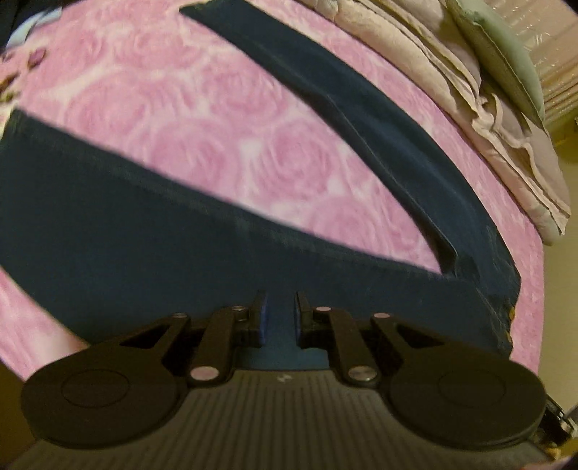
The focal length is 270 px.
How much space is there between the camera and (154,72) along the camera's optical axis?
25.1 cm

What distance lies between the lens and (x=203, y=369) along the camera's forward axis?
0.062 metres

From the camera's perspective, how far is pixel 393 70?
0.480m

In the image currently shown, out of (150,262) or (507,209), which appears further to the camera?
(507,209)

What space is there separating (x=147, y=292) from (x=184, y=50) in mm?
302

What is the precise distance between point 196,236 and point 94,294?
0.099 metres

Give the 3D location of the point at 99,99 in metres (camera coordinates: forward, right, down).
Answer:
(0.215, -0.203, -0.148)

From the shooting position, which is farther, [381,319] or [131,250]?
[131,250]

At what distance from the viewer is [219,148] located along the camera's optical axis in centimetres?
26.4

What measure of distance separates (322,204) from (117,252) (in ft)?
0.698

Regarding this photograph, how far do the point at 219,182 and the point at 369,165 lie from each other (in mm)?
200

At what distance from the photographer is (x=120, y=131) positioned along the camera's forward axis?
220mm

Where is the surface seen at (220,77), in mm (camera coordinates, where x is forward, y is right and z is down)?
(288, -80, -195)

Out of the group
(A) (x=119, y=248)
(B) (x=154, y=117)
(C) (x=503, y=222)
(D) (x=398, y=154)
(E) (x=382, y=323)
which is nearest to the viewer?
(E) (x=382, y=323)

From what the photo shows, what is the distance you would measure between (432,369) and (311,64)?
411mm

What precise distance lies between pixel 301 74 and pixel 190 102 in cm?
16.2

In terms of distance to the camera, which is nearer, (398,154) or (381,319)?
(381,319)

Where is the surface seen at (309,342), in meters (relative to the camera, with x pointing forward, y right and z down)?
(0.100, 0.010, 0.043)

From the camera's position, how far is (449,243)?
0.362m

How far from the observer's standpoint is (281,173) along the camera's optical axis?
0.287 metres

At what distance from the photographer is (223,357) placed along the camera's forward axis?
69 millimetres

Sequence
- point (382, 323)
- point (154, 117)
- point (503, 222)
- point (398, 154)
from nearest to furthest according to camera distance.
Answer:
point (382, 323), point (154, 117), point (398, 154), point (503, 222)

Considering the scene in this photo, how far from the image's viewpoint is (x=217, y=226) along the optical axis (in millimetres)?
222
